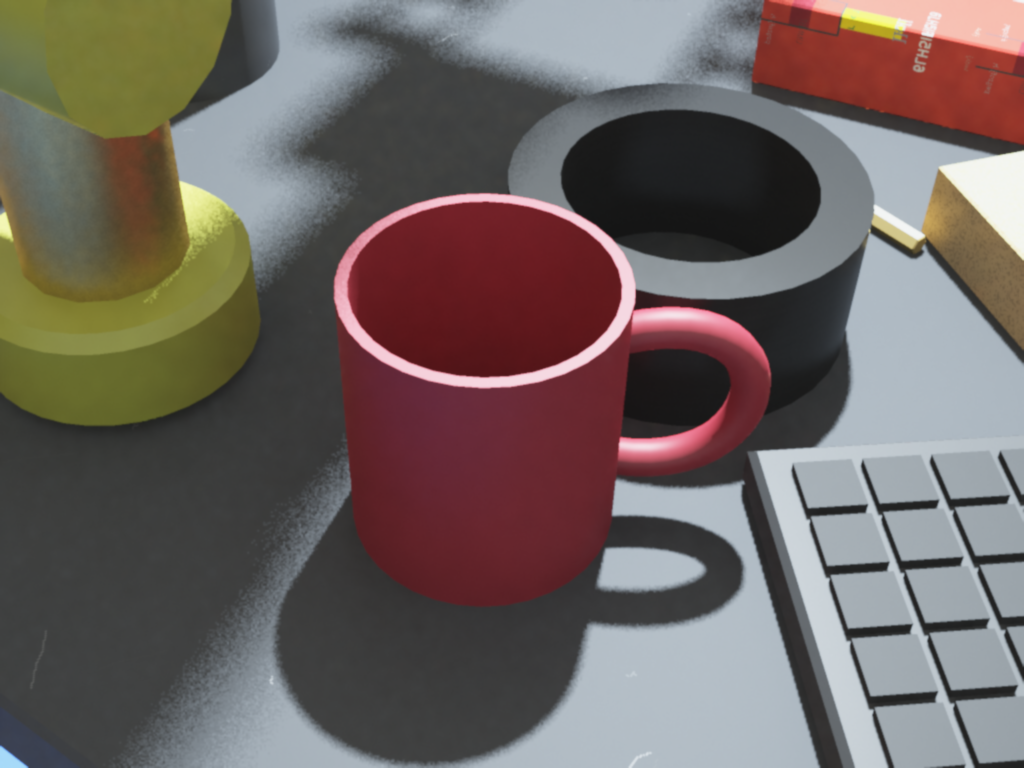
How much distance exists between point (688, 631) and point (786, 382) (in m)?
0.088

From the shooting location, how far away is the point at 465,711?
33.6 cm

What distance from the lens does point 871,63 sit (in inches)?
20.32

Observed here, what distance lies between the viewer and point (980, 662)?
0.328 m

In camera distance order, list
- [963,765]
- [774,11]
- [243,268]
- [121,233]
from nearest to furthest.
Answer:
[963,765]
[121,233]
[243,268]
[774,11]

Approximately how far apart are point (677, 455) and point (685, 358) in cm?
3.4

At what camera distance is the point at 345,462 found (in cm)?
39.3

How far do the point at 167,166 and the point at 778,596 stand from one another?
0.648 feet

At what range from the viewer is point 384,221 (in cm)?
34.6

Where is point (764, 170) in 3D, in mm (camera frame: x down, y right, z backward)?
(-67, 79, -441)

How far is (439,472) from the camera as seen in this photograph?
1.068ft

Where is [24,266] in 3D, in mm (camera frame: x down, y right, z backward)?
(-33, -135, -390)

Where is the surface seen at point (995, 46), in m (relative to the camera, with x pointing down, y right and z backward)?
(-0.119, 0.170, -0.494)

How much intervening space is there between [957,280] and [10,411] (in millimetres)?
296

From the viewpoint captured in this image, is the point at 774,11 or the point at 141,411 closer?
the point at 141,411

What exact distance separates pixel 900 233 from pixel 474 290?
168mm

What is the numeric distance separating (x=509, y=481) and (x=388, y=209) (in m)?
0.177

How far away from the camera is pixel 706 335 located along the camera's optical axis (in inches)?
13.22

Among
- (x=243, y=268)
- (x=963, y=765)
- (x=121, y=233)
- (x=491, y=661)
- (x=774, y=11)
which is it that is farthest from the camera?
(x=774, y=11)

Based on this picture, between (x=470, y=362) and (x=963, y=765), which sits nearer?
(x=963, y=765)

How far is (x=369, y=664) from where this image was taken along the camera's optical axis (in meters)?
0.345

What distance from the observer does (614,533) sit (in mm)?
376
